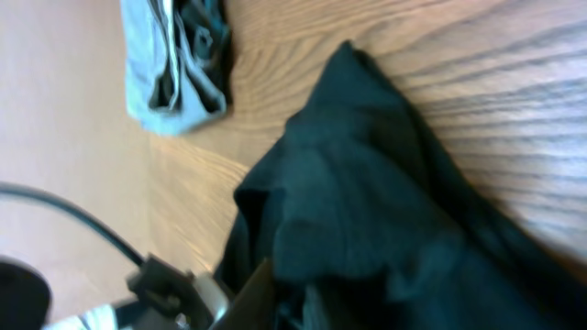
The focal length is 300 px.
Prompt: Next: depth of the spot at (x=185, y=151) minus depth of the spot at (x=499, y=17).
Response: ~34.8 centimetres

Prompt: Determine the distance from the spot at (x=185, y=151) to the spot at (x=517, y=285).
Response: ~45.1 centimetres

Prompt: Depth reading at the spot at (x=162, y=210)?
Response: ~61.4 centimetres

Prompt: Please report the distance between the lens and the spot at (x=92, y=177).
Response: ~69.1 centimetres

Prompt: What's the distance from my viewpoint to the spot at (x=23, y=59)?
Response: ~57.1 centimetres

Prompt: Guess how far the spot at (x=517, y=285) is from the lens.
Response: ~12.4 centimetres

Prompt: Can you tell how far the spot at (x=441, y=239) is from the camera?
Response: ~12.8 centimetres

